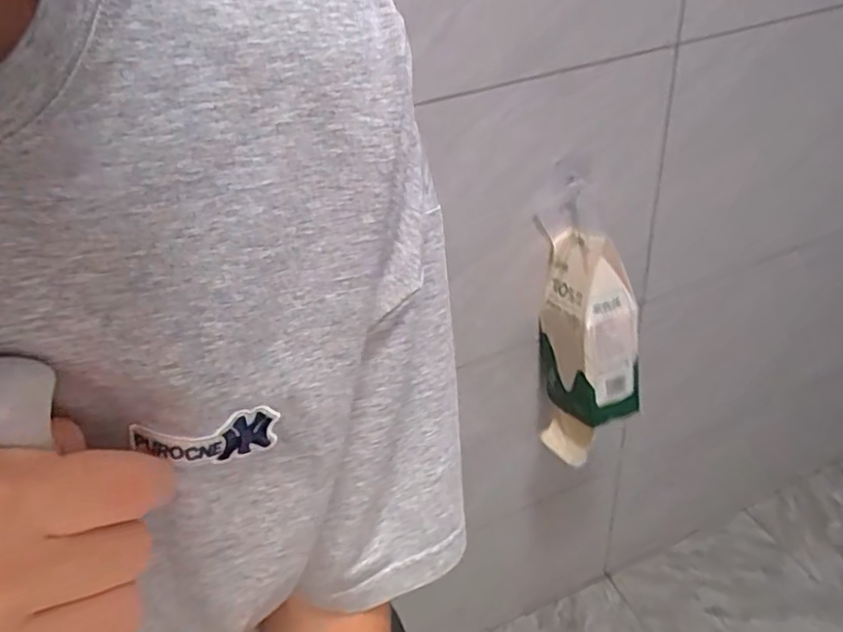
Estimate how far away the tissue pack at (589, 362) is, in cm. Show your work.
Endpoints: (576, 229), (581, 466)
Actual span ≈ 34.3 cm
Span in pixels = √((581 − 576)² + (466 − 229)²) = 237 px
Focal length ≈ 660 px
Depth = focal length × actual span / span in pixels = 660 × 34.3 / 237 = 95.5 cm
